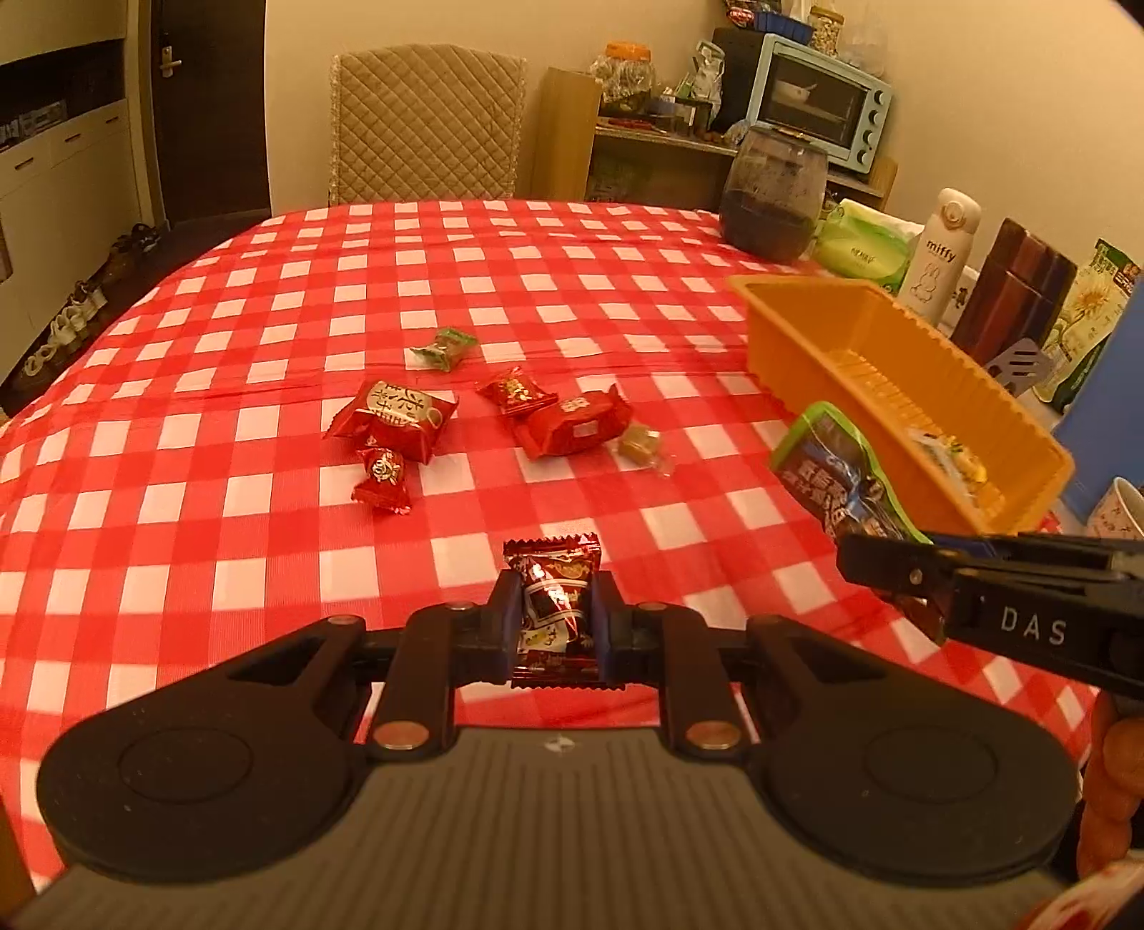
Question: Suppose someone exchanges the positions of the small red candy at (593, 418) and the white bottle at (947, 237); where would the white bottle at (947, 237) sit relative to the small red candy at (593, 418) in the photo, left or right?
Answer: left

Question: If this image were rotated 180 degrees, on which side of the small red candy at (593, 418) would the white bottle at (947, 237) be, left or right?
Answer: left

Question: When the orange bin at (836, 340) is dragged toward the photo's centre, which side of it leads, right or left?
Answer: left

